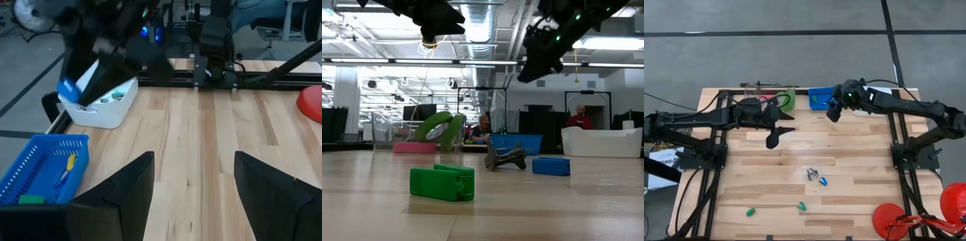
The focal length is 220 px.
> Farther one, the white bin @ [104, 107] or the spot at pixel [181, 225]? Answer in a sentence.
In terms of distance to the camera, between the white bin @ [104, 107] and the spot at pixel [181, 225] the larger belongs to the white bin @ [104, 107].
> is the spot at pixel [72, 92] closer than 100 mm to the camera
no
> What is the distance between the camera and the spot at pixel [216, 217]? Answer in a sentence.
The spot at pixel [216, 217] appears at a camera distance of 346 mm.
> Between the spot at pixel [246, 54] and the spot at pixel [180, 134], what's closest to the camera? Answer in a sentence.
Depth-wise, of the spot at pixel [246, 54] and the spot at pixel [180, 134], the nearer is the spot at pixel [180, 134].
